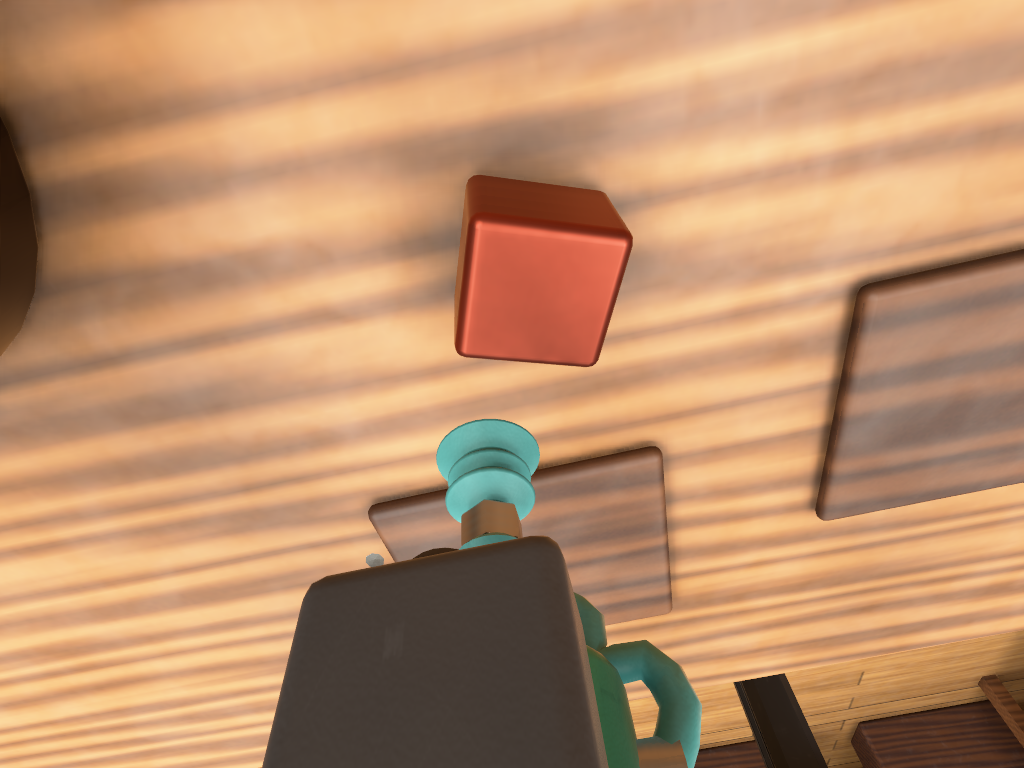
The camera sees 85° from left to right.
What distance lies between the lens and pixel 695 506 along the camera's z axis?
0.368 metres

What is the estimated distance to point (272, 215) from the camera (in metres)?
0.230

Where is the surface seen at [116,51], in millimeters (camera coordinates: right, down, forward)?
(-136, -115, 192)

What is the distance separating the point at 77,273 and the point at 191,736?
474mm

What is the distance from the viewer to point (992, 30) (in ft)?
0.687

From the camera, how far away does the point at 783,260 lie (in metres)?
0.262

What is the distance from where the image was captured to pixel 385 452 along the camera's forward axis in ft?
1.036

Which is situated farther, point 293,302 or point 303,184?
point 293,302

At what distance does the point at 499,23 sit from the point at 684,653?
19.49 inches

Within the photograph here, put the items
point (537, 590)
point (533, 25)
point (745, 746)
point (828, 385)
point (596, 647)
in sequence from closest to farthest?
point (537, 590)
point (596, 647)
point (533, 25)
point (828, 385)
point (745, 746)

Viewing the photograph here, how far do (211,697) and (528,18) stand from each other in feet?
1.793

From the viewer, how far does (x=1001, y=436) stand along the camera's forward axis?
33.2 cm

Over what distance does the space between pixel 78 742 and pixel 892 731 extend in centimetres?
362.9

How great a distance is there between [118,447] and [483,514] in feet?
0.906

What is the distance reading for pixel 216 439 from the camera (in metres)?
0.300

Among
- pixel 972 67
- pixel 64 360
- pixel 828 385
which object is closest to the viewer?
pixel 972 67

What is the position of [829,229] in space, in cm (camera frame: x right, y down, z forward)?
(14.5, -7.1, 25.4)

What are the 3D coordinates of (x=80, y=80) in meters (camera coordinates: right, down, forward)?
(-0.152, -0.107, 0.196)

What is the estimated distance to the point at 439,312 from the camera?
264 mm

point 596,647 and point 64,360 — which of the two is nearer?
point 596,647

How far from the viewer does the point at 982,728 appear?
109.74 inches

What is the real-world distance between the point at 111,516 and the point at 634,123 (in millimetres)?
355

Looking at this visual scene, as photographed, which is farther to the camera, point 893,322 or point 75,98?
point 893,322
